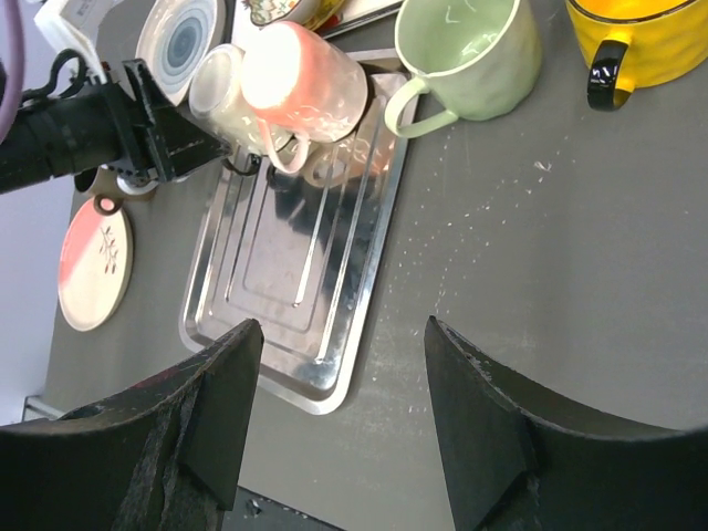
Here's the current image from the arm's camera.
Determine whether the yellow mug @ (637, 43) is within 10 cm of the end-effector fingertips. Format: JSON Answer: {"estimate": false}
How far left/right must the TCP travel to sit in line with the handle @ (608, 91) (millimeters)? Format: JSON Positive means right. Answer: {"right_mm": 150}
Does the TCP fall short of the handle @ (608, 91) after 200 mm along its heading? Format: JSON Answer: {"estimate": false}
